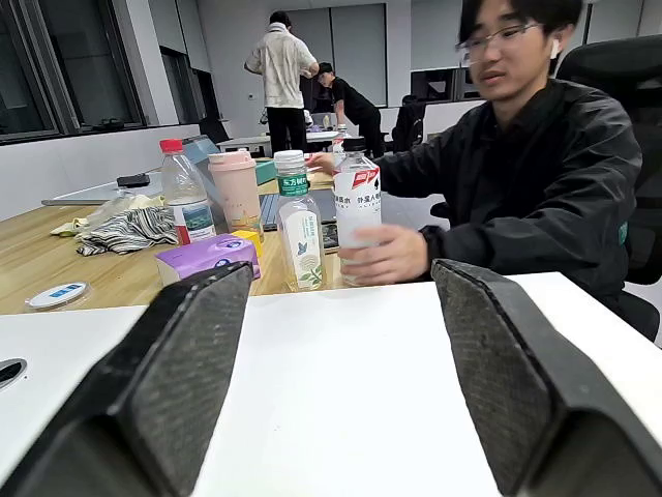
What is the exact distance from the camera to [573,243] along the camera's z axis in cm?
43.2

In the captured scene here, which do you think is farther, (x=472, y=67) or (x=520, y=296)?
(x=472, y=67)

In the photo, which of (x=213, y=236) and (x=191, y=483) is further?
(x=213, y=236)

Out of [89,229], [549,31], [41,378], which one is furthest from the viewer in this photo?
[89,229]

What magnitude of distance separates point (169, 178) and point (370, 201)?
0.336 metres

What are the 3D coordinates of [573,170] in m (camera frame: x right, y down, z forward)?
(0.373, -0.139, 0.499)

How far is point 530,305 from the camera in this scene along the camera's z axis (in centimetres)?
6.5

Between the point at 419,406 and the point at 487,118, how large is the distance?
678 mm

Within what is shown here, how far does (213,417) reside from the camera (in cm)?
7.6

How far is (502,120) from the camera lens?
0.668 m

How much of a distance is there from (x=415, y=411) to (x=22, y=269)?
0.859 metres

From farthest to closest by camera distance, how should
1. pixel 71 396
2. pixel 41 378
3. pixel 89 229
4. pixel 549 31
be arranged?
pixel 89 229 > pixel 549 31 > pixel 41 378 > pixel 71 396

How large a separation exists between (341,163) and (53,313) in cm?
48.8

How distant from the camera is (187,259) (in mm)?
489

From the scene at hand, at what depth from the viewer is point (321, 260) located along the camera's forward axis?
0.480m

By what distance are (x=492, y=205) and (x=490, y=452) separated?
0.713 metres

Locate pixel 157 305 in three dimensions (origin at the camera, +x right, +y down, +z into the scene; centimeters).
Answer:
(-3.8, 1.0, 6.6)

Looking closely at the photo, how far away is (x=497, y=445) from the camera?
0.219 ft

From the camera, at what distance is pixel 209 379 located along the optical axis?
0.074 metres

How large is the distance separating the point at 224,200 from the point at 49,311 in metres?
0.340

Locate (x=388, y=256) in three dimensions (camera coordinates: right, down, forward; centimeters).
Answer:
(7.1, -0.3, 44.1)

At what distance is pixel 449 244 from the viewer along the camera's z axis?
45.3cm

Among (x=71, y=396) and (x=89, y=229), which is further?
(x=89, y=229)
